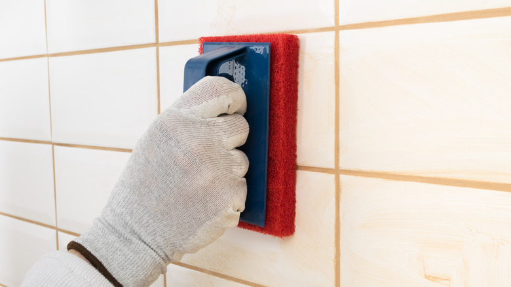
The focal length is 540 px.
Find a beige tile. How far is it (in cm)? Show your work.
Location: (316, 100)
Edges: (314, 166), (317, 33)
Apparent size = √((317 - 314)² + (166 - 33)²) = 133 px
Actual size ≈ 16.0 cm
Depth = focal length × actual size / apparent size = 540 × 16.0 / 133 = 65.0 cm
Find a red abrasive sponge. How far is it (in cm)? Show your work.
Location: (278, 130)
Edges: (274, 34), (282, 236)
Apparent size = √((282 - 274)² + (236 - 34)²) = 202 px
Actual size ≈ 24.6 cm
Depth = focal length × actual size / apparent size = 540 × 24.6 / 202 = 65.8 cm
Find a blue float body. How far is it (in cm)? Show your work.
Location: (257, 107)
Edges: (230, 43), (264, 225)
Apparent size = √((264 - 230)² + (225 - 43)²) = 185 px
Actual size ≈ 22.7 cm
Depth = focal length × actual size / apparent size = 540 × 22.7 / 185 = 66.3 cm
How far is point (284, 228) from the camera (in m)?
0.665
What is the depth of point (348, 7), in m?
0.616
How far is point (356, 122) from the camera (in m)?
0.623
